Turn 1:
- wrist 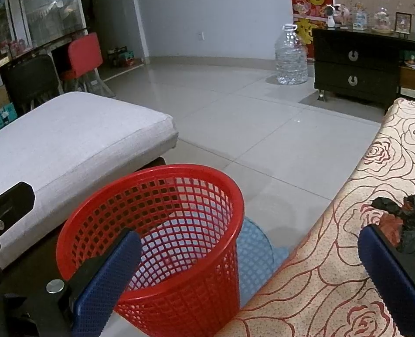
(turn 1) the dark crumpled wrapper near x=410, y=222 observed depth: 19 cm
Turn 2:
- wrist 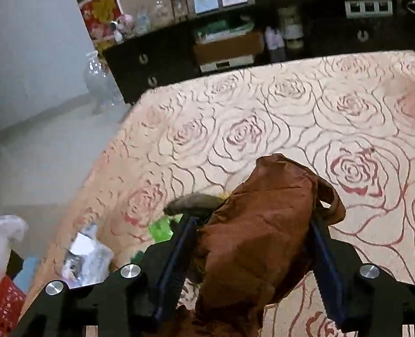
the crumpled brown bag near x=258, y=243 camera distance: 10 cm
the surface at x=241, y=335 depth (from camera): 10 cm
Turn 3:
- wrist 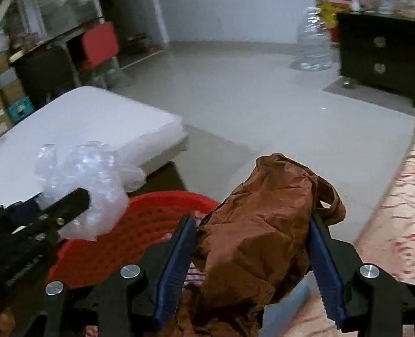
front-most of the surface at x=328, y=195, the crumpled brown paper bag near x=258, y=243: the crumpled brown paper bag near x=258, y=243
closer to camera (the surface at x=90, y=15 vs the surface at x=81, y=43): the surface at x=81, y=43
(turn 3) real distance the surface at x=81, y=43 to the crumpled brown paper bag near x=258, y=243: 238 cm
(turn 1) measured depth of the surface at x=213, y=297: 24 cm
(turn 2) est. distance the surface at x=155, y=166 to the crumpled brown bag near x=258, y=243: 31 cm
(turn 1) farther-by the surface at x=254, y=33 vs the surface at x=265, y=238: 165 cm
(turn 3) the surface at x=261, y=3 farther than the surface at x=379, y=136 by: 98 cm
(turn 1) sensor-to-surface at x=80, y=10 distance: 277 cm
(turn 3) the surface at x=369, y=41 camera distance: 103 cm
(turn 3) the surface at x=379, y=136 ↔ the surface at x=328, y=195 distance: 106 cm
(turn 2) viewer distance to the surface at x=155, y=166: 39 cm
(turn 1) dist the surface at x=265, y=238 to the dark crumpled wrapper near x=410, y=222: 26 cm
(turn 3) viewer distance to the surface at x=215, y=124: 138 cm
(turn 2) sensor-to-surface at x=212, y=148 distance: 38 cm
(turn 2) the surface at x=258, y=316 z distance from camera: 10 cm
